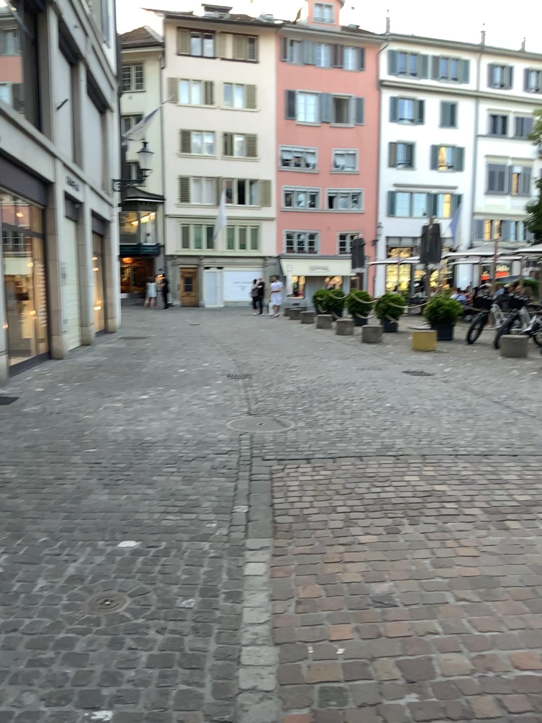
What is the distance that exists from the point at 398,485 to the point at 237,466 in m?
1.24

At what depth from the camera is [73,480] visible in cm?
409

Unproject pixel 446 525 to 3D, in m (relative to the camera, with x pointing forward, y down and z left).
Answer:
(3.26, 0.94, -0.96)

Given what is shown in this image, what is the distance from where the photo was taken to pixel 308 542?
3.14 metres

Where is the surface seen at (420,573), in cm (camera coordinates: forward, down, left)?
(273, 100, -69)

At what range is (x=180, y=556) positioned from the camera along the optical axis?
2984mm

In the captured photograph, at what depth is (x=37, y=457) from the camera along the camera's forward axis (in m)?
4.58

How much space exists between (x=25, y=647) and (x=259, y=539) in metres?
1.31

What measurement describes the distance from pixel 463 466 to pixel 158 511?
86.7 inches

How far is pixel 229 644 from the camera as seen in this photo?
2.26 meters

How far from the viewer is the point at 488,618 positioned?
2.35m

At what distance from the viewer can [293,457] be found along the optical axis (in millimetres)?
4742

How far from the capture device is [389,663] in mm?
2104

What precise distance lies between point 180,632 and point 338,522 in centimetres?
130

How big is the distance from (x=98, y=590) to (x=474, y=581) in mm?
1648

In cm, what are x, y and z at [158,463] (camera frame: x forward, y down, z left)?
(456, 83, 85)

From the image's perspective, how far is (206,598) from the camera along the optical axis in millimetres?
2582
